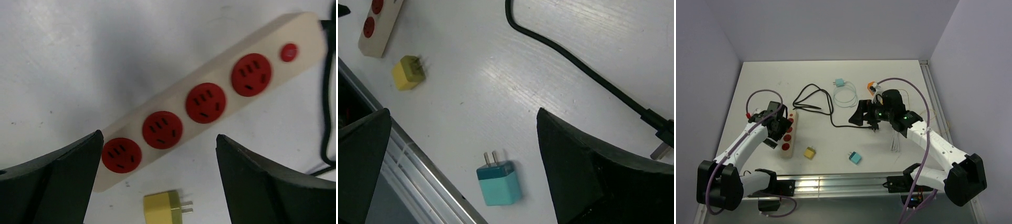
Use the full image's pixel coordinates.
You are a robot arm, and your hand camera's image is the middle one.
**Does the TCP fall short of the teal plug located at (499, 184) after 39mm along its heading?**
No

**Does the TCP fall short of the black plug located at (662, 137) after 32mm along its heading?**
No

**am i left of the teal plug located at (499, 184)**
Yes

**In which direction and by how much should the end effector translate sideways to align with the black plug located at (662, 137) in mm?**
Right 155mm

